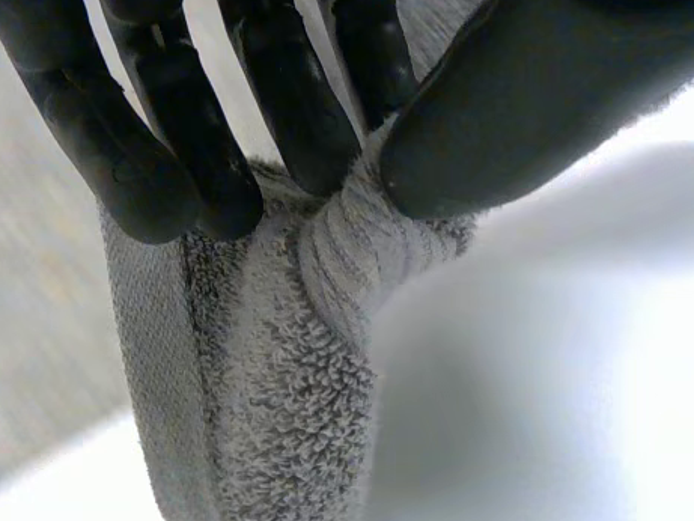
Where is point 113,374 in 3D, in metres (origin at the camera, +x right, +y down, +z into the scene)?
(-0.233, 0.114, 0.585)

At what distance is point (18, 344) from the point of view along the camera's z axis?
548 mm

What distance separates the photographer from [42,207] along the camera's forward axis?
536 mm

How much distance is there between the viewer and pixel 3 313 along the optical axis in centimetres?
54.0

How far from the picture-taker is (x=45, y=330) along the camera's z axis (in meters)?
0.555

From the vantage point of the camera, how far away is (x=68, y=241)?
1.804 feet

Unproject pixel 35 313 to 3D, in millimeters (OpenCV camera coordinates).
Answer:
(-296, 51, 550)

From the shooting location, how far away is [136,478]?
1.720 feet

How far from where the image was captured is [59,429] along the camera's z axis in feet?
1.881

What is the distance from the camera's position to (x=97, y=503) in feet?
1.691

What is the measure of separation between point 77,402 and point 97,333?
0.072 m

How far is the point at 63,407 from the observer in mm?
572

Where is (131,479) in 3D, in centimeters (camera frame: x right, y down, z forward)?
(-19.2, 19.5, 52.4)
